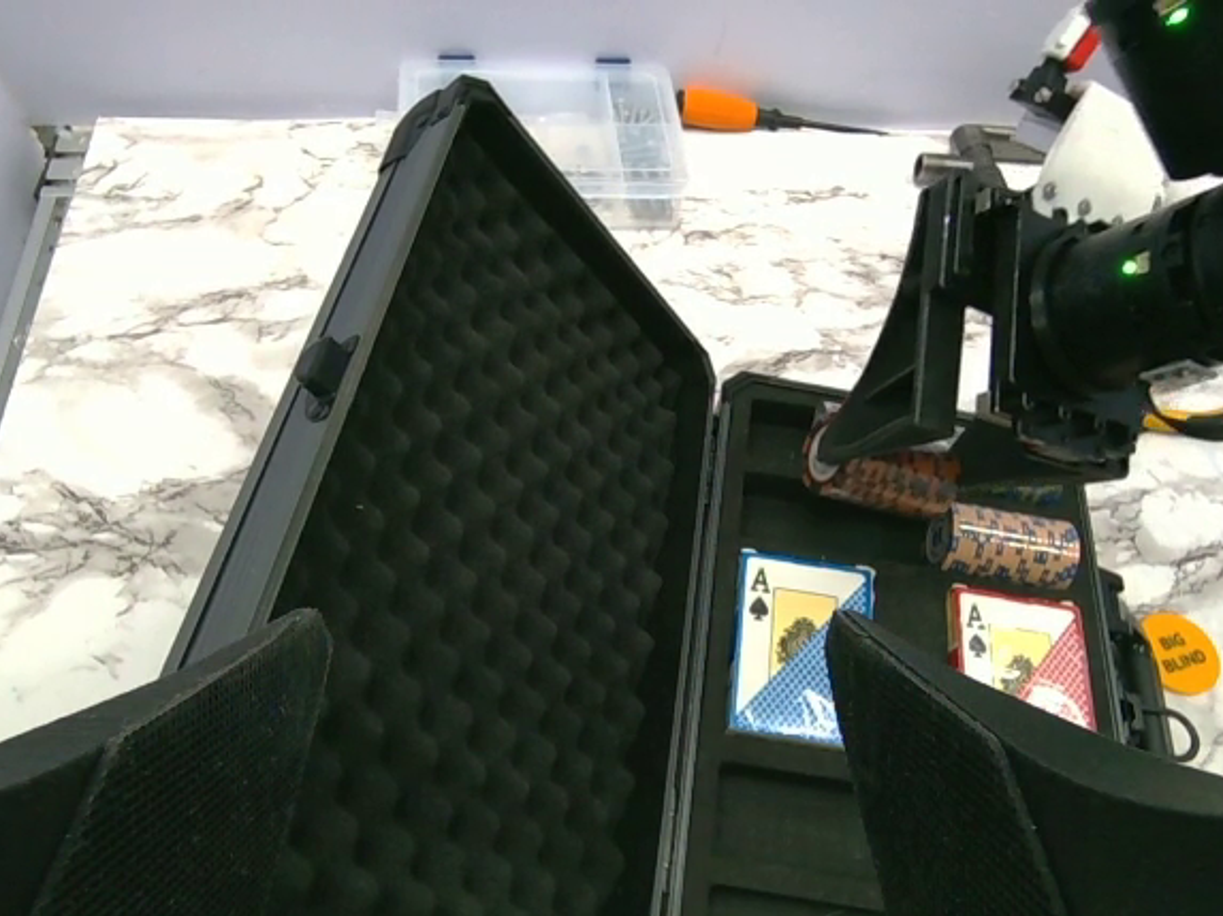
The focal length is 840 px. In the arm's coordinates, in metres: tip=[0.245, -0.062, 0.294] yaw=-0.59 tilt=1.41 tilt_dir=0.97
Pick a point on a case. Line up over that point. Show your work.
Case: at (509, 490)
Where the gripper would land: (548, 843)
Gap right in the picture: about -0.023 m
Gap up in the picture: about 0.129 m
Picture right, in the arm's axes = (cos(yaw), sin(yaw)) = (cos(-0.59), sin(-0.59)) = (0.831, -0.556)
Picture up, in the arm's axes = (-sin(yaw), cos(yaw)) = (0.556, 0.831)
Move = gap right * picture right + gap up * picture up = -0.023 * (0.831, -0.556) + 0.129 * (0.556, 0.831) = (0.053, 0.120) m
Target = tip + move = (0.245, -0.062) + (0.053, 0.120) = (0.298, 0.058) m
Length of the move = sqrt(0.053^2 + 0.120^2) = 0.131 m
Lined up before the move (within 0.02 m)? 0.131 >= 0.02, so no
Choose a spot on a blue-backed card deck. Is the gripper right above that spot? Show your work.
Blue-backed card deck: at (788, 596)
Where the gripper would land: (548, 843)
Gap right in the picture: about 0.112 m
Gap up in the picture: about 0.116 m
Picture right, in the arm's axes = (cos(yaw), sin(yaw)) = (cos(-0.59), sin(-0.59)) = (0.831, -0.556)
Picture up, in the arm's axes = (-sin(yaw), cos(yaw)) = (0.556, 0.831)
Move = gap right * picture right + gap up * picture up = 0.112 * (0.831, -0.556) + 0.116 * (0.556, 0.831) = (0.158, 0.034) m
Target = tip + move = (0.245, -0.062) + (0.158, 0.034) = (0.403, -0.028) m
Length of the move = sqrt(0.158^2 + 0.034^2) = 0.162 m
Lined up (within 0.02 m)? 0.162 >= 0.02, so no
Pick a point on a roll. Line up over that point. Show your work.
Roll: at (982, 543)
Where the gripper would land: (548, 843)
Gap right in the picture: about 0.213 m
Gap up in the picture: about 0.145 m
Picture right, in the arm's axes = (cos(yaw), sin(yaw)) = (cos(-0.59), sin(-0.59)) = (0.831, -0.556)
Picture up, in the arm's axes = (-sin(yaw), cos(yaw)) = (0.556, 0.831)
Move = gap right * picture right + gap up * picture up = 0.213 * (0.831, -0.556) + 0.145 * (0.556, 0.831) = (0.258, 0.002) m
Target = tip + move = (0.245, -0.062) + (0.258, 0.002) = (0.503, -0.060) m
Length of the move = sqrt(0.258^2 + 0.002^2) = 0.258 m
Lined up before the move (within 0.02 m)? 0.258 >= 0.02, so no
